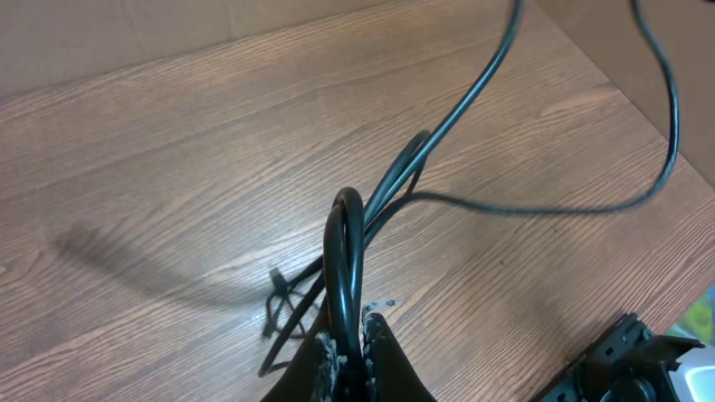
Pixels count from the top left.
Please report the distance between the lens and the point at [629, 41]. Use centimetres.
77.6 cm
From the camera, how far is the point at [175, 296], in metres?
0.463 m
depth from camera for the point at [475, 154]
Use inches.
25.9 in
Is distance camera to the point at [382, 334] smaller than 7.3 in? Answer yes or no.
Yes
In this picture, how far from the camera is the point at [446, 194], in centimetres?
61.0 cm
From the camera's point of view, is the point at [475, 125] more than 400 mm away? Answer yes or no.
Yes
